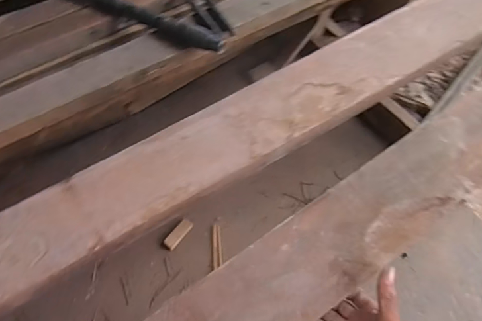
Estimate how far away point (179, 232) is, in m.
1.310
